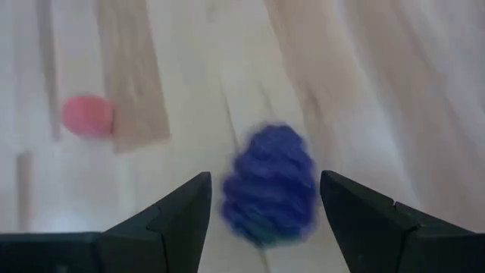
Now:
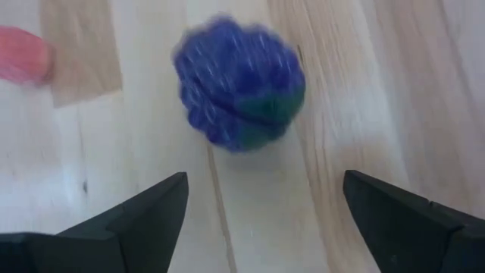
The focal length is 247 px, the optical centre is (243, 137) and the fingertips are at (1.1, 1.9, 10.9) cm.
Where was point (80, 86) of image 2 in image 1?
[136, 135]
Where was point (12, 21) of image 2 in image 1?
[83, 87]
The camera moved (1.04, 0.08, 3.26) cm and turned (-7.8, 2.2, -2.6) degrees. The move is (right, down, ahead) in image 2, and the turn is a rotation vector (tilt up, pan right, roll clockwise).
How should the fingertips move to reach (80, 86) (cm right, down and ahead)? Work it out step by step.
Match in image 1: (136, 135)
Lens distortion: small
With the camera's turn undone = (136, 135) rotated by (7.8, -2.2, 2.6) degrees = (124, 96)
Disparity in x = 124 - 80 = 44 px
Pixels from centre = 124 - 243 = -119 px
Depth = (focal length × move right - pixels from centre × move ahead) / disparity = (247 × 1.04 - (-119) × 3.26) / 44 = (256.88 - (-387.94)) / 44 = 644.82 / 44 = 14.7 cm
Right of the camera = (x - centre x) × depth / focal length = (80 - 243) × 14.7 / 247 = -9.7 cm
Down from the camera = (y - centre y) × depth / focal length = (86 - 137) × 14.7 / 247 = -3.0 cm
Offset = (right, down, depth) - fingertips = (-9.7, -3.0, 14.7) - (1.1, 1.9, 10.9) = (-10.8, -4.9, 3.8) cm
Would the fingertips close on that exact spot? no
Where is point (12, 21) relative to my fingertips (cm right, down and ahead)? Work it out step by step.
Match in image 1: (83, 87)
Lens distortion: small
With the camera's turn undone = (83, 87) rotated by (7.8, -2.2, 2.6) degrees = (66, 41)
Disparity in x = 66 - 12 = 54 px
Pixels from centre = 66 - 243 = -177 px
Depth = (focal length × move right - pixels from centre × move ahead) / disparity = (247 × 1.04 - (-177) × 3.26) / 54 = (256.88 - (-577.02)) / 54 = 833.9 / 54 = 15.4 cm
Right of the camera = (x - centre x) × depth / focal length = (12 - 243) × 15.4 / 247 = -14.4 cm
Down from the camera = (y - centre y) × depth / focal length = (21 - 137) × 15.4 / 247 = -7.2 cm
Offset = (right, down, depth) - fingertips = (-14.4, -7.2, 15.4) - (1.1, 1.9, 10.9) = (-15.5, -9.1, 4.5) cm
Would the fingertips close on that exact spot? no
